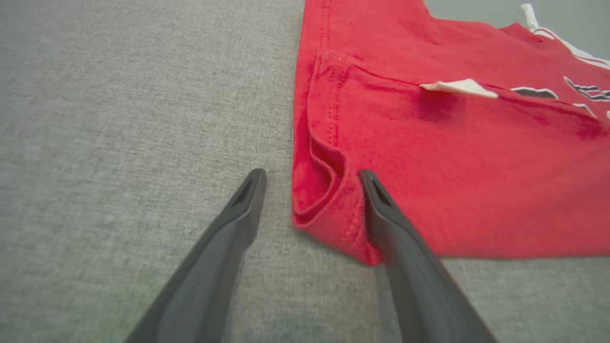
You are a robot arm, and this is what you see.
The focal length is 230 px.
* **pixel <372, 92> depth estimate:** 13.1 centimetres
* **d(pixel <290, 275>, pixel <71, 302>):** 6.6 centimetres
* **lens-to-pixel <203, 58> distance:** 12.8 centimetres
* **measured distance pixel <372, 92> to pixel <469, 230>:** 8.3 centimetres
